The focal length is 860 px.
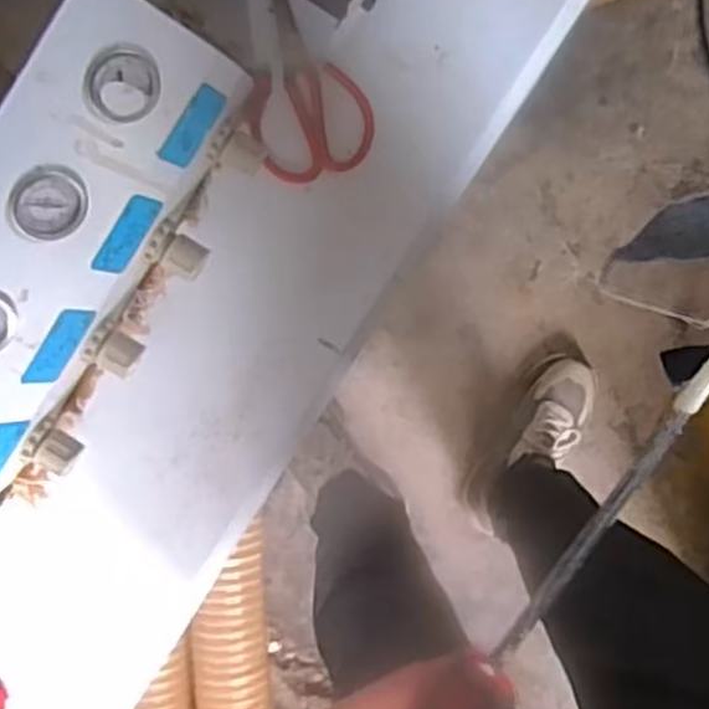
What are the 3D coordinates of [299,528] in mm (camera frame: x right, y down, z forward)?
(-79, 258, 1351)

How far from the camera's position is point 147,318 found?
711 millimetres

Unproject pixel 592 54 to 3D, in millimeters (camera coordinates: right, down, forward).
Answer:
(347, -437, 1191)

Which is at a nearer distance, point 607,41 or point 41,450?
point 41,450

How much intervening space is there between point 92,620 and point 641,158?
944 millimetres

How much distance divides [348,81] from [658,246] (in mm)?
363

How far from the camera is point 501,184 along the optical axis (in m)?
1.24

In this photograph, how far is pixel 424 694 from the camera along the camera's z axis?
313mm

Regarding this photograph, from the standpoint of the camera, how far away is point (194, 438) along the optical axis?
73.3cm

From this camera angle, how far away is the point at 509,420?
1.30 m

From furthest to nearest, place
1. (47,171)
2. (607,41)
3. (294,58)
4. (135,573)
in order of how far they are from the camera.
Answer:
(607,41)
(135,573)
(294,58)
(47,171)

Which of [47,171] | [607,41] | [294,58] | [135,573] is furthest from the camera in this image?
[607,41]

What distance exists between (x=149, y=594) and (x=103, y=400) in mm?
176

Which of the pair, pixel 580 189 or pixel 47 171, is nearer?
pixel 47 171

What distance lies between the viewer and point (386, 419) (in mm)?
1321

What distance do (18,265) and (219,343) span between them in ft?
0.62

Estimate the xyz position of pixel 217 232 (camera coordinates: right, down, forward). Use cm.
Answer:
(-10.9, -9.9, 69.7)

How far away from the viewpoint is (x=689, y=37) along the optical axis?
1.18 metres

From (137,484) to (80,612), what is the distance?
131 millimetres

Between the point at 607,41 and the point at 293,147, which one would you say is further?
the point at 607,41

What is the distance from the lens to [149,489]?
743 millimetres

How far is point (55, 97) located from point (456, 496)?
944 millimetres

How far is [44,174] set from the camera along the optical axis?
545 millimetres
